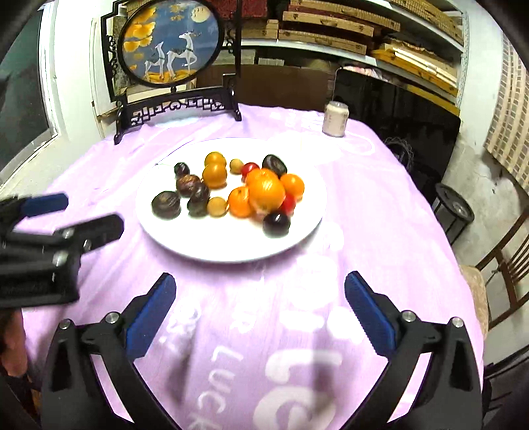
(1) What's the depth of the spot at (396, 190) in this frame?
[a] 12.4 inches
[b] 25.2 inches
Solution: [a]
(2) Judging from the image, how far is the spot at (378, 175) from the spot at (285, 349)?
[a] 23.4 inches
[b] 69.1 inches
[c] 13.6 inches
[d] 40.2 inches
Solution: [c]
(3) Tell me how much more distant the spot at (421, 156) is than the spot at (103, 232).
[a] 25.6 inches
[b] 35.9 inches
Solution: [b]
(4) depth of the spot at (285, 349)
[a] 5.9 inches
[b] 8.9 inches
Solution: [a]
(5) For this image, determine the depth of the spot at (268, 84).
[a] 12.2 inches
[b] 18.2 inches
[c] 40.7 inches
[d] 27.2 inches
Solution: [c]
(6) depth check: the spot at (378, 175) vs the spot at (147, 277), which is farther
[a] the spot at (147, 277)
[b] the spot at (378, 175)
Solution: [b]
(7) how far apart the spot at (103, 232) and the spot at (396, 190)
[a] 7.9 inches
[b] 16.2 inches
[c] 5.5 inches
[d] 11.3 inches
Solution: [b]
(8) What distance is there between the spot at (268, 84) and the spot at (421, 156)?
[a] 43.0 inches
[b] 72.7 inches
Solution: [a]
